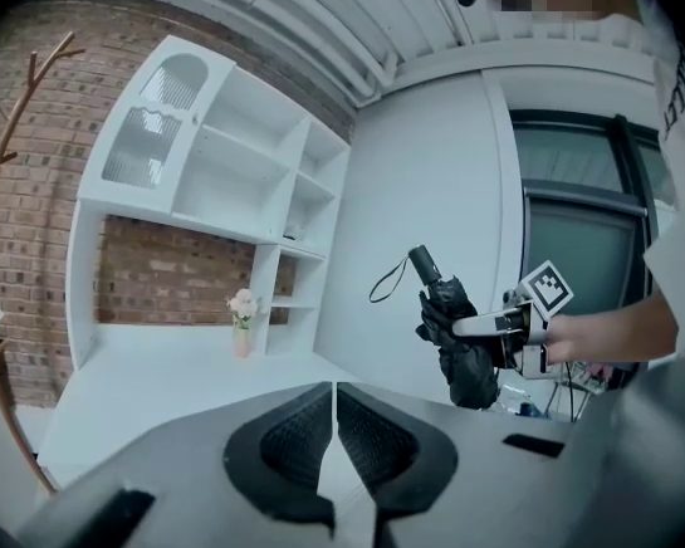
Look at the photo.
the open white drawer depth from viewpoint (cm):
open white drawer not found
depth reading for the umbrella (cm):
27
